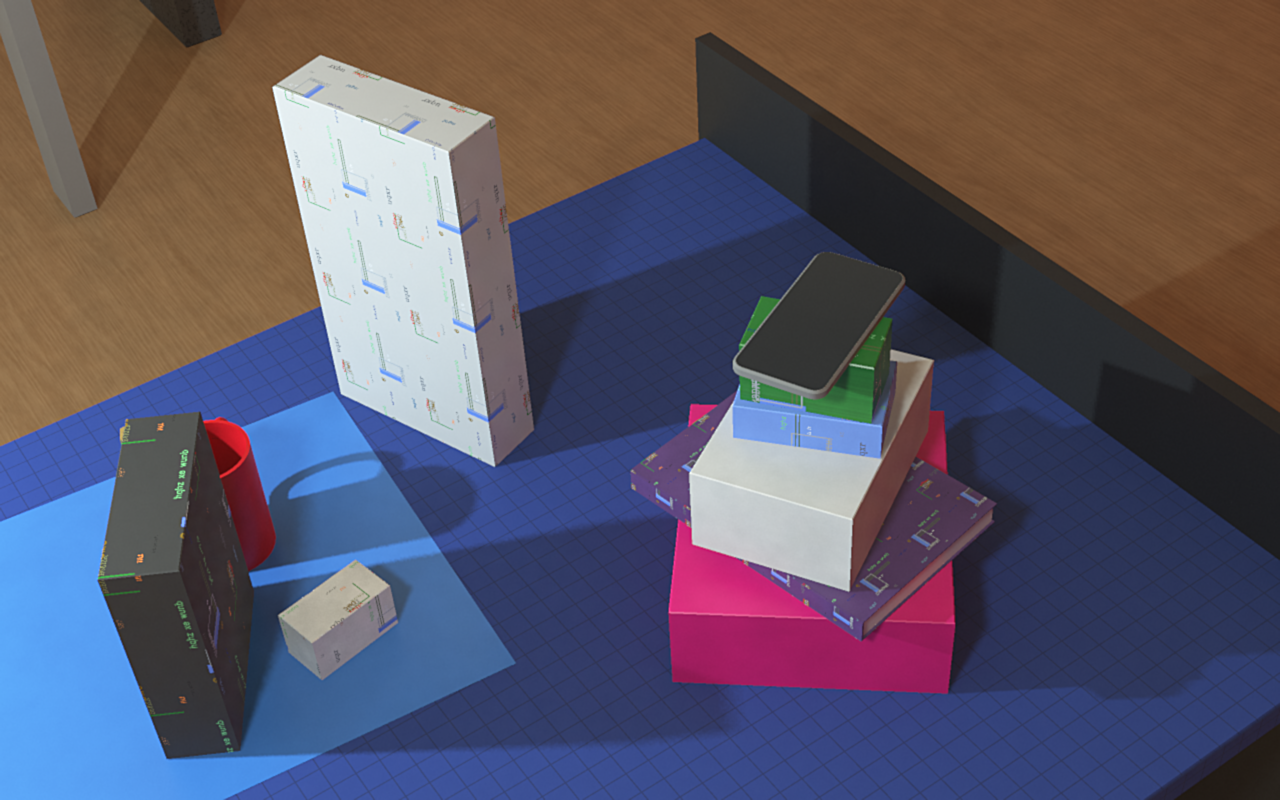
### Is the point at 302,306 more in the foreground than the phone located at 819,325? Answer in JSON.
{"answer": false}

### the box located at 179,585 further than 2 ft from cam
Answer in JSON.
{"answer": true}

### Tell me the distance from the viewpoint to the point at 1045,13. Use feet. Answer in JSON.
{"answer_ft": 10.7}

